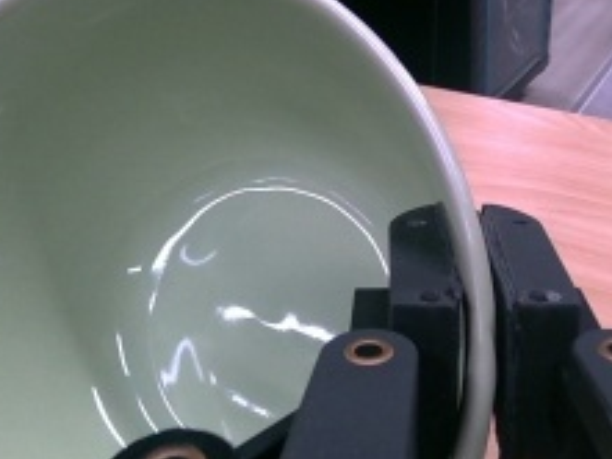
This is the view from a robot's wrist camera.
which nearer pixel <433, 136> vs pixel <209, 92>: pixel <433, 136>
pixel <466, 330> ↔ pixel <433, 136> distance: 2.7 cm
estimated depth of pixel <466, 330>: 7.8 cm
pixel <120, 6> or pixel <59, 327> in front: pixel <120, 6>
